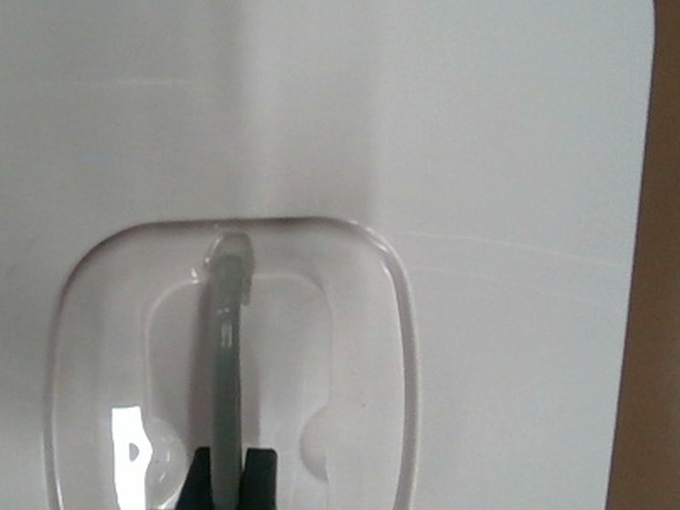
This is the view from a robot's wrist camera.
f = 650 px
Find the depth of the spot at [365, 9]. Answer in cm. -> 18.0 cm
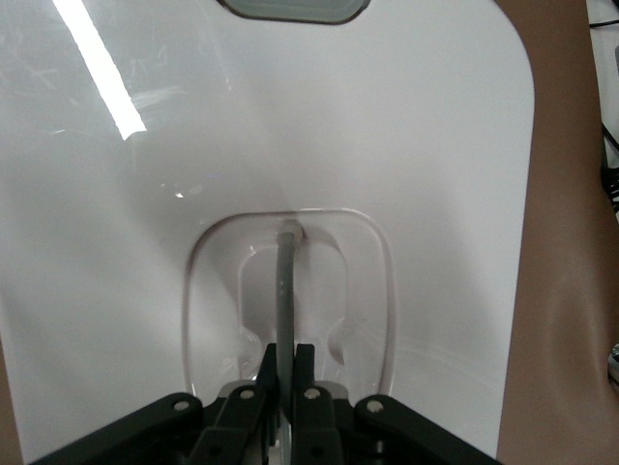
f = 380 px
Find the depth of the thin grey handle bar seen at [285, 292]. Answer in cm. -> 13.4 cm
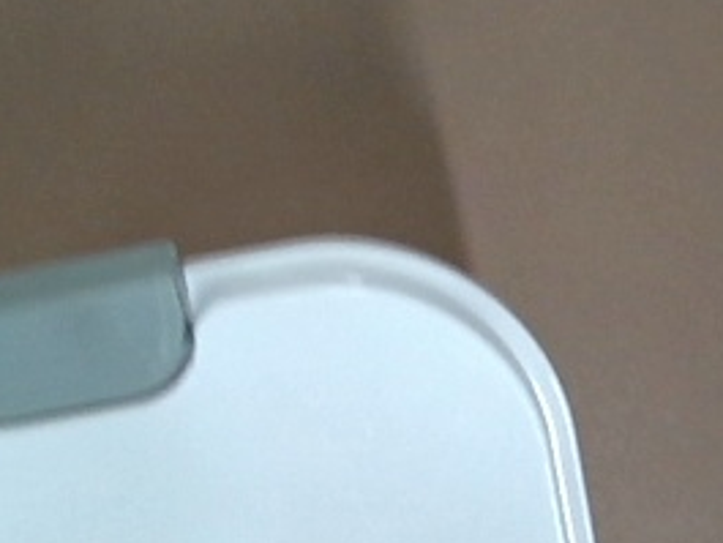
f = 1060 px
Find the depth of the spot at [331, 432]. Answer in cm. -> 25.9 cm
